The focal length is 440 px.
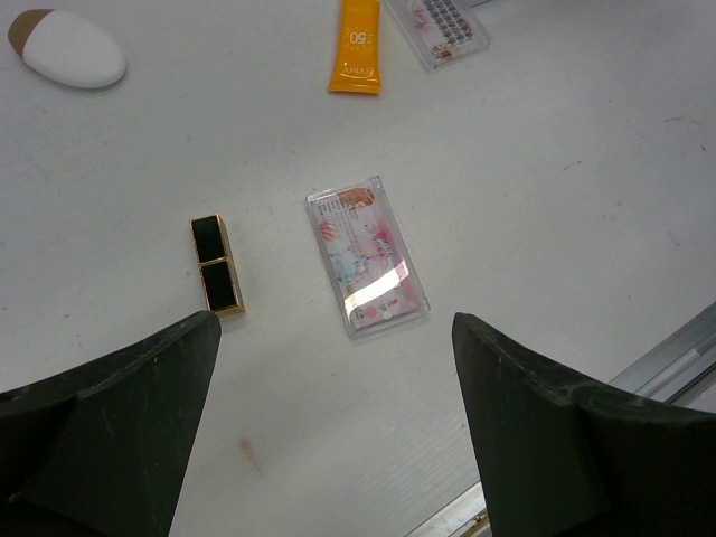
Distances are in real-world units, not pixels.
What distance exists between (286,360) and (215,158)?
0.588ft

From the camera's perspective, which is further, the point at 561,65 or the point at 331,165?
the point at 561,65

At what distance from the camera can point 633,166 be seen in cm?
37.9

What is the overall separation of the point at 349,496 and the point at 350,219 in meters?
0.20

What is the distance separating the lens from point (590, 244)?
359 millimetres

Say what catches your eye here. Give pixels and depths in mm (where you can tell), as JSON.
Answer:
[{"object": "clear-pink palette", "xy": [367, 258]}, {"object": "orange tube", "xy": [359, 46], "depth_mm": 381}, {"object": "black-and-gold lipstick", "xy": [216, 266], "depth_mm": 321}]

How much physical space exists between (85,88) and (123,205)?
119mm

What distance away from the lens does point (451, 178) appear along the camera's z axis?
370 millimetres

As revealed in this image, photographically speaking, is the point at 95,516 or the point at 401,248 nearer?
the point at 95,516

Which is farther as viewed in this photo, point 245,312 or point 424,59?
point 424,59

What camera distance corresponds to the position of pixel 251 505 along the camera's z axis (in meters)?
0.30

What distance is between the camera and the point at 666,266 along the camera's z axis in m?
0.36

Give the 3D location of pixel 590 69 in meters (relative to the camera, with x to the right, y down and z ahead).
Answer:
(0.223, -0.188, 0.403)

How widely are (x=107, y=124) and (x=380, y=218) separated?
248 millimetres

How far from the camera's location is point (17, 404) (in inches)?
2.78

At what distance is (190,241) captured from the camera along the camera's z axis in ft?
1.14

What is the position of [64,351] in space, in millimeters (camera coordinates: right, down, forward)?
(-213, 59, 324)

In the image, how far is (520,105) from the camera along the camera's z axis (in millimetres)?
391
